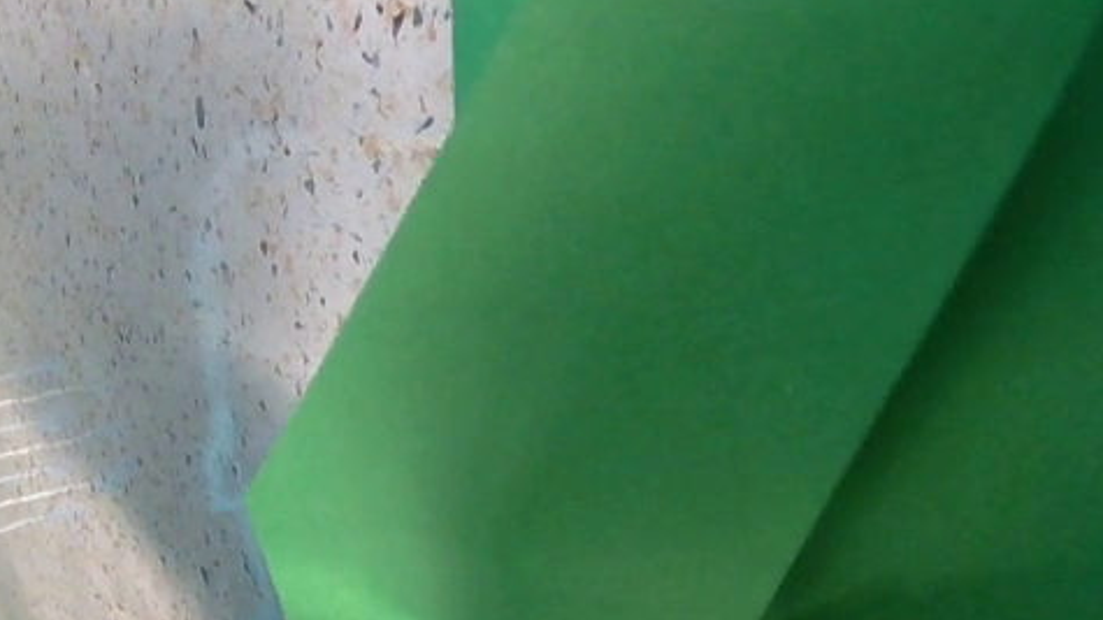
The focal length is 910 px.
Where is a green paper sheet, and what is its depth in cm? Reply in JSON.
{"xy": [755, 114], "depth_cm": 7.0}
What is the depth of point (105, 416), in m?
0.247
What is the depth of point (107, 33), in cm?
18.6
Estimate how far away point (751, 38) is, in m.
0.069
